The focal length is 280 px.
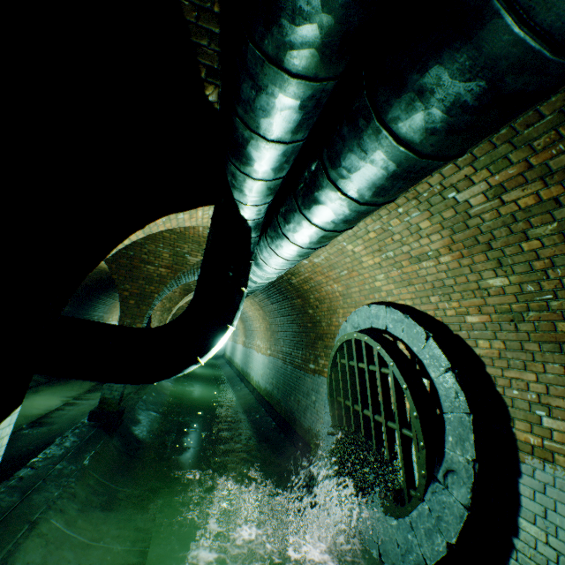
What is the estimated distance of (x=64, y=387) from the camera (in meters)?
10.6

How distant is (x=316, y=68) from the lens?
4.39 ft

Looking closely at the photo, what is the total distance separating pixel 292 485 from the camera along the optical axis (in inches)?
224

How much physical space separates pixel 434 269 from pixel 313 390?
16.2 ft

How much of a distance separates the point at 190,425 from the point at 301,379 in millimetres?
3864

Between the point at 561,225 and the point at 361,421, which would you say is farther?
the point at 361,421

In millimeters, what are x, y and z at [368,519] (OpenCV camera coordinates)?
(1210, 3332, 3971)

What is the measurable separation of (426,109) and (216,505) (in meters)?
6.30

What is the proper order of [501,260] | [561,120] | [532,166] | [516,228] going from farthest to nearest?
1. [501,260]
2. [516,228]
3. [532,166]
4. [561,120]

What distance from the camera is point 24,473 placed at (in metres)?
4.15

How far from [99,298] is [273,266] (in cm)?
1756

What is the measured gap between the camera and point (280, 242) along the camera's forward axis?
9.29ft

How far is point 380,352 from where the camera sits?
12.7 feet

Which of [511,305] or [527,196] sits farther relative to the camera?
[511,305]

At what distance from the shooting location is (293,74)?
53.7 inches

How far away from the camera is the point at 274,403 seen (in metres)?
10.1

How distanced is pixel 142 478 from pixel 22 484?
183 cm

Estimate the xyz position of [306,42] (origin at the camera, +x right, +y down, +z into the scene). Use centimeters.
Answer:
(10, -103, 121)

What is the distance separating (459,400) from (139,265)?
675 cm

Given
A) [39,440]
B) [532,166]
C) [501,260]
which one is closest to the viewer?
[532,166]

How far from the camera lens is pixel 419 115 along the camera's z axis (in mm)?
1093

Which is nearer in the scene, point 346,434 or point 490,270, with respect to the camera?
point 490,270

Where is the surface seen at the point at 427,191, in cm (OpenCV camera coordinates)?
(144, -90, 279)
